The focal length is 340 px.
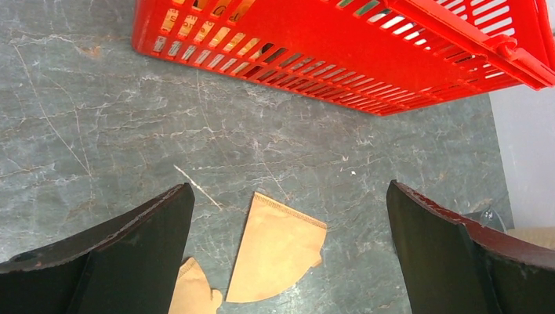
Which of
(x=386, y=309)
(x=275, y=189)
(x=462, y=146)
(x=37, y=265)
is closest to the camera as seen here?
(x=37, y=265)

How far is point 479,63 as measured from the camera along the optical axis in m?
0.329

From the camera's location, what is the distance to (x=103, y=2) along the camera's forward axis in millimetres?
346

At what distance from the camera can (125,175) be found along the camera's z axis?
0.324 metres

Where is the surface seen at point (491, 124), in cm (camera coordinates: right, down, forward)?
(51.3, -7.7, 78.1)

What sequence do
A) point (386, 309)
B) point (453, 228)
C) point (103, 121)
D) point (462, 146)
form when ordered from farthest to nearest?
point (462, 146) → point (386, 309) → point (103, 121) → point (453, 228)

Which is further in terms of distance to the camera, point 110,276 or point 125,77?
point 125,77

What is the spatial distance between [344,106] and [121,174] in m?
0.307

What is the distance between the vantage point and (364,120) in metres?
0.528

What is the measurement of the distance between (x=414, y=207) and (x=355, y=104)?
1.263 feet

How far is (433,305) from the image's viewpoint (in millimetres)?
101

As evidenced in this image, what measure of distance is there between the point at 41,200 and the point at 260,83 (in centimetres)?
24.7

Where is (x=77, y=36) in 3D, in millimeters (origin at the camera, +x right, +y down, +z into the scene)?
(-190, -115, 326)

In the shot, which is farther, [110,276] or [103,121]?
[103,121]

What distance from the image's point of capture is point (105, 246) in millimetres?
84

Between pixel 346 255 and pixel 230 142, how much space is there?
214 mm

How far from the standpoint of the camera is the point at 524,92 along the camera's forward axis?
783mm

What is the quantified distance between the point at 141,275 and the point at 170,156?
262mm

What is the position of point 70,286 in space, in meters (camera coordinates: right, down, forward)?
(-0.041, 0.026, 0.070)

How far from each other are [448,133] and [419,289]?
0.631 meters

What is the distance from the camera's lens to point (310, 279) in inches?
16.14

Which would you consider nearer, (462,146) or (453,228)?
(453,228)

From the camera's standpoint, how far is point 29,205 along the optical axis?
28.1cm
